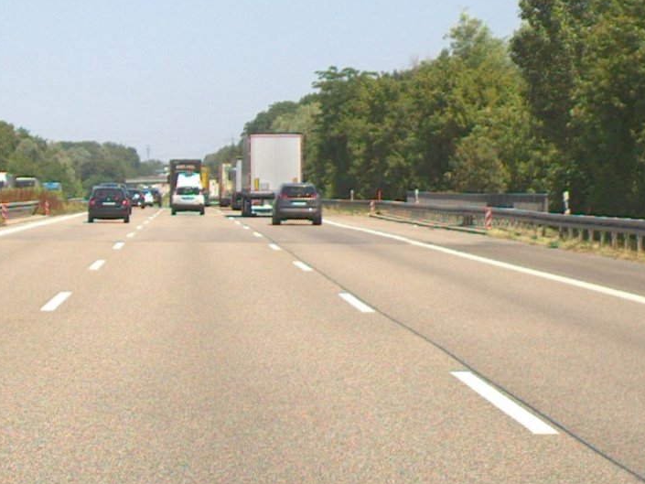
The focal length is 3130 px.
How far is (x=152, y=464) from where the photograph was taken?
16608 millimetres

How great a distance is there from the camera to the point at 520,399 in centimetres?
2144

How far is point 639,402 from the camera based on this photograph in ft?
69.6

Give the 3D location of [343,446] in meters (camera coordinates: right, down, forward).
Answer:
(0.12, 1.13, 17.55)

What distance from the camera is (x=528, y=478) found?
52.4 ft

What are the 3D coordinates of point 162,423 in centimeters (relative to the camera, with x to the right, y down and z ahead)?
(-97, 110, 1908)

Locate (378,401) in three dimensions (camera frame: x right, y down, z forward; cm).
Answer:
(37, 106, 2105)

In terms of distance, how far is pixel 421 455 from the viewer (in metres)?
17.2

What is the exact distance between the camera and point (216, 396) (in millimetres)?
21432

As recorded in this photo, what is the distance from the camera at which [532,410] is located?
794 inches

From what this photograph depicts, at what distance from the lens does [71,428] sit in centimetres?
1875

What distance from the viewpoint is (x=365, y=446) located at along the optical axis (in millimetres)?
17553

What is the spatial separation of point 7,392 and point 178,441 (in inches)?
162
